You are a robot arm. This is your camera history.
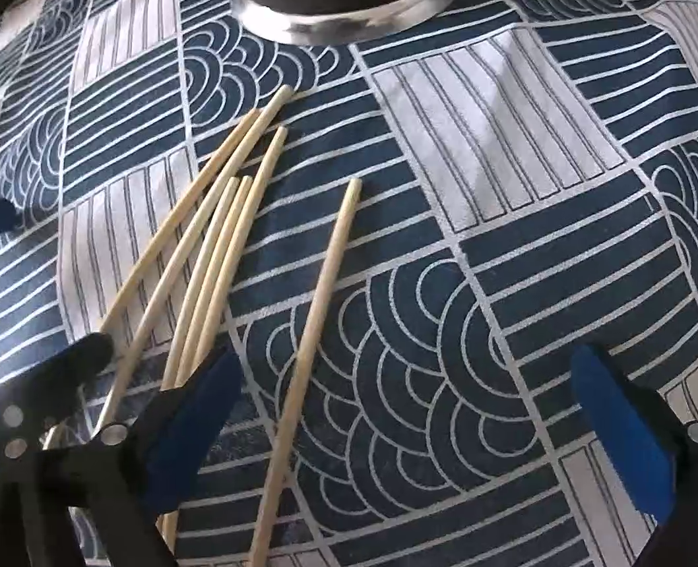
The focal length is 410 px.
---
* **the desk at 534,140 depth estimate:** 12.5cm.
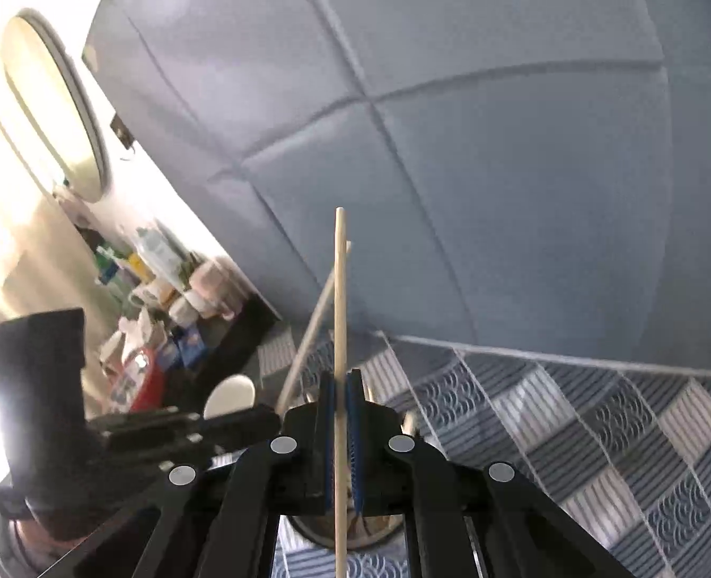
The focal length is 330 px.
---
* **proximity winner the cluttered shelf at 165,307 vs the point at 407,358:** The point at 407,358.
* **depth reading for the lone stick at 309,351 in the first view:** 12.0cm.
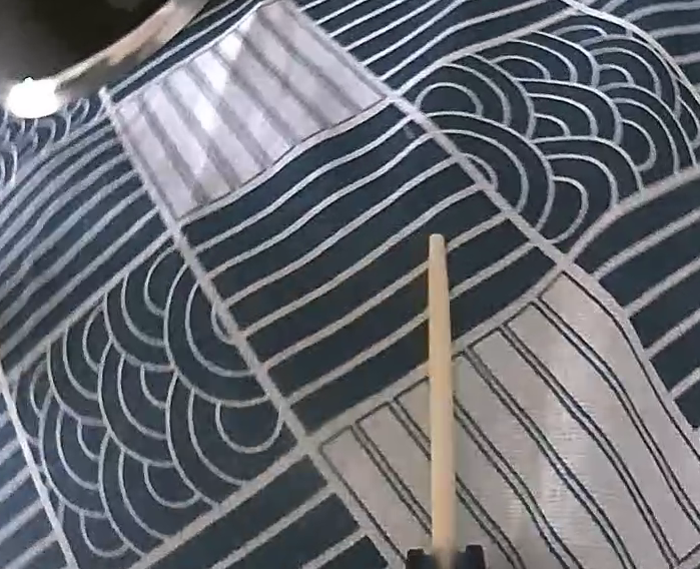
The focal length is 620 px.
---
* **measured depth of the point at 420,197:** 16.2cm.
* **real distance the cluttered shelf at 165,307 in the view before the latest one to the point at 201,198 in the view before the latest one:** 36.1cm.
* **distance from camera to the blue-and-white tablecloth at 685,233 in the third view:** 14.1cm.
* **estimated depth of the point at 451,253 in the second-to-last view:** 29.3cm.
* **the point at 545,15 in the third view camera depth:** 18.5cm.
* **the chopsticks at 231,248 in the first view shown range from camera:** 12.8cm.
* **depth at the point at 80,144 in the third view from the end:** 15.8cm.
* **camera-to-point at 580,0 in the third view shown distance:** 18.6cm.
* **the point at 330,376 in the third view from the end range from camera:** 11.9cm.
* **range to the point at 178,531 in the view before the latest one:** 4.5cm.
